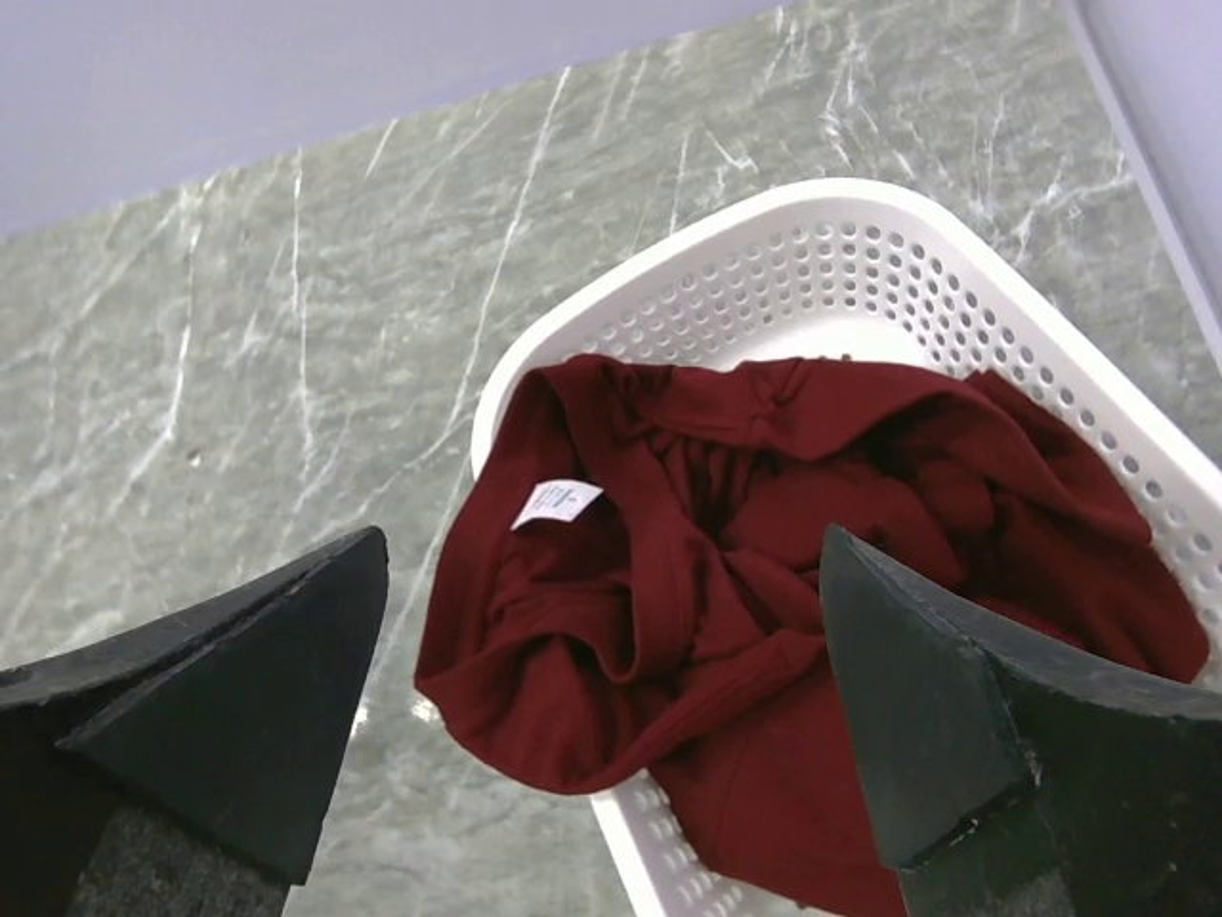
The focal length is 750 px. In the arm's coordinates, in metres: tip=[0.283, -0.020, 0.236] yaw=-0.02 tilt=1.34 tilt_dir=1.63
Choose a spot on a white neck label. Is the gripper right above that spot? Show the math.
White neck label: pixel (554, 501)
Spot straight below the gripper: (725, 667)
Gap right in the image ≈ -0.068 m
Gap up in the image ≈ 0.072 m
Image right, in the arm's axes = (cos(yaw), sin(yaw)) = (cos(-0.02), sin(-0.02)) = (1.000, -0.020)
Image up, in the arm's axes = (-sin(yaw), cos(yaw)) = (0.020, 1.000)
Move = gap right * image right + gap up * image up = -0.068 * (1.000, -0.020) + 0.072 * (0.020, 1.000) = (-0.067, 0.073) m
Target = tip + move = (0.283, -0.020) + (-0.067, 0.073) = (0.216, 0.053) m
Length of the move = sqrt((-0.067)^2 + 0.073^2) = 0.099 m
Lined up (within 0.02 m)? 0.099 >= 0.02, so no
